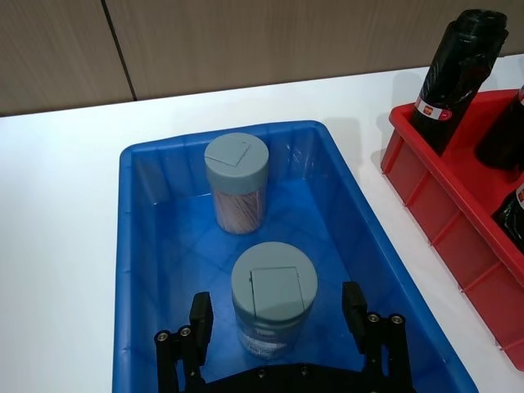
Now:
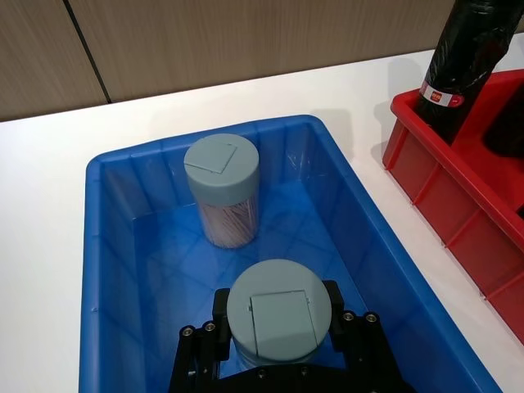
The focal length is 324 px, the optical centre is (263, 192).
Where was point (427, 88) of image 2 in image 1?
[421, 102]
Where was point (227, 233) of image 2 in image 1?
[236, 220]
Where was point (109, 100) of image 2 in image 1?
[135, 97]
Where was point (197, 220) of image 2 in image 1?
[211, 208]
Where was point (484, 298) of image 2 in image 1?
[461, 290]
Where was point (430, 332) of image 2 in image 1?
[403, 307]
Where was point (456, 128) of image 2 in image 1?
[446, 140]
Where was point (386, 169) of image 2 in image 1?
[383, 173]
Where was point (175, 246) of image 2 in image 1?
[190, 230]
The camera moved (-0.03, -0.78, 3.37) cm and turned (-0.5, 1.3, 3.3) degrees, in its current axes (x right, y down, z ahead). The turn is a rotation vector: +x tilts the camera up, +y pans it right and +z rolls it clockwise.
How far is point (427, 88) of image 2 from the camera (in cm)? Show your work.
Same point in image 1: (421, 102)
Lens distortion: small
With the camera's turn undone = (421, 102) rotated by (0.5, -1.3, -3.3) degrees = (407, 91)
Disparity in x = 407 - 427 = -20 px
Pixels from centre = 407 - 263 = 144 px
Depth = (focal length × move right - pixels from centre × move ahead) / disparity = (324 × (-0.03) - 144 × 3.37) / (-20) = (-9.72 - 485.28) / (-20) = -495 / (-20) = 24.8 cm
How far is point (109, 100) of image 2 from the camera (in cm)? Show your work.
Same point in image 1: (135, 97)
Lens distortion: small
With the camera's turn undone = (135, 97) rotated by (0.5, -1.3, -3.3) degrees = (121, 101)
Disparity in x = 121 - 109 = 12 px
Pixels from centre = 121 - 263 = -142 px
Depth = (focal length × move right - pixels from centre × move ahead) / disparity = (324 × (-0.03) - (-142) × 3.37) / 12 = (-9.72 - (-478.54)) / 12 = 468.82 / 12 = 39.1 cm
